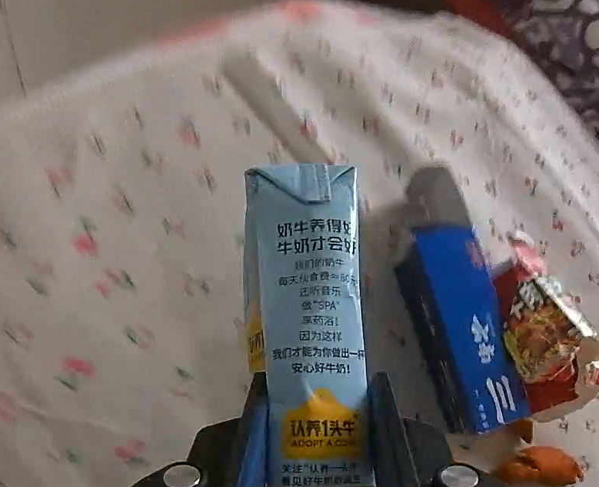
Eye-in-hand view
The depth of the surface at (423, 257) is 23 cm.
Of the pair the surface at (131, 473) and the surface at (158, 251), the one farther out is the surface at (158, 251).
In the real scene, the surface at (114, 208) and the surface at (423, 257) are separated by 16 cm, point to point.
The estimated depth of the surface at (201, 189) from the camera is 26 cm.
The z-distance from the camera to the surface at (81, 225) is 23 cm.
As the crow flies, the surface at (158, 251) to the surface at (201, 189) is 4 cm.
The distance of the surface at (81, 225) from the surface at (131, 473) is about 13 cm.
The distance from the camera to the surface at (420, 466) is 8 cm.
